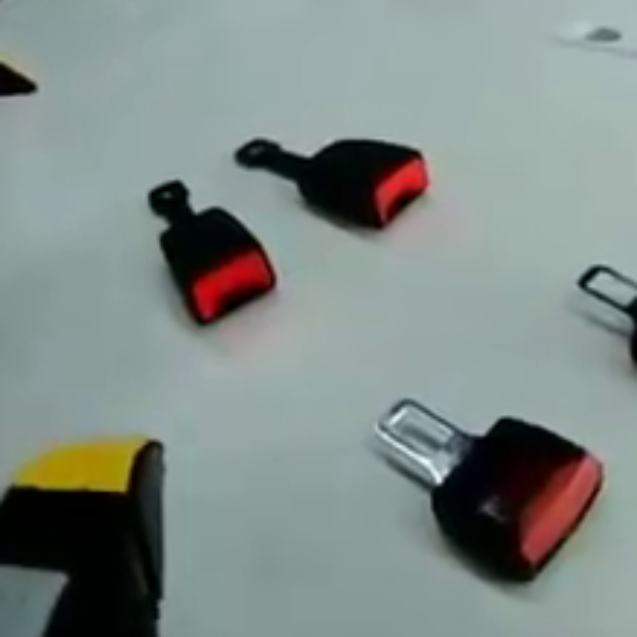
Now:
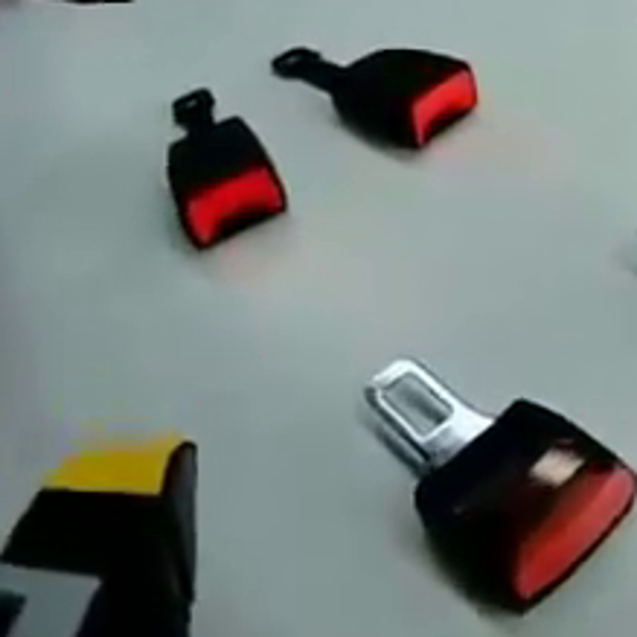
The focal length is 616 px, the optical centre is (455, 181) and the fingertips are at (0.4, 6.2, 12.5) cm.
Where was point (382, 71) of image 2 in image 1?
[342, 160]
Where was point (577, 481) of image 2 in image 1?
[560, 475]
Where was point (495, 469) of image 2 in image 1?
[493, 471]
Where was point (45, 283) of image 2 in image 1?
[58, 364]
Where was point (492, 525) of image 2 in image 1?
[497, 512]
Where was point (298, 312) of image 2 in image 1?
[298, 371]
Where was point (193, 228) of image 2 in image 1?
[197, 307]
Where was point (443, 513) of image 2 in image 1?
[456, 510]
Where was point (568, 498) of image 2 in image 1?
[554, 489]
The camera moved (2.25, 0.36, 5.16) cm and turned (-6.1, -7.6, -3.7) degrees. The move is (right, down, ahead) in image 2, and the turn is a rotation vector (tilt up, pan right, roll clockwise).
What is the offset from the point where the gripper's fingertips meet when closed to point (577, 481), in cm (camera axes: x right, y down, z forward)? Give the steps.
Match in image 1: (560, 475)
Lens distortion: large, but it mostly cancels out here
With the camera's turn undone = (560, 475) rotated by (6.1, 7.6, 3.7) degrees = (623, 414)
Disparity in y = 414 - 481 = -67 px
Pixels from centre = 414 - 181 = 233 px
Depth = (focal length · move down - pixels from centre · move ahead) / disparity = (616 · 0.36 - 233 · 5.16) / (-67) = (221.76 - 1202.28) / (-67) = -980.52 / (-67) = 14.6 cm
Right of the camera ≈ 3.2 cm
Down from the camera ≈ 7.9 cm
From the fingertips = (right, down, depth) - fingertips = (3.2, 7.9, 14.6) - (0.4, 6.2, 12.5) = (2.8, 1.7, 2.1) cm
Would closing now pinch that exact spot? no
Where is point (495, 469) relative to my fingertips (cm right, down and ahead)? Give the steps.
Match in image 1: (493, 471)
Lens distortion: too large to triangulate
Estimated depth ≈ 15.1 cm
Right of the camera ≈ 1.1 cm
Down from the camera ≈ 7.7 cm
From the fingertips = (right, down, depth) - fingertips = (1.1, 7.7, 15.1) - (0.4, 6.2, 12.5) = (0.7, 1.5, 2.6) cm
Would closing now pinch that exact spot? no
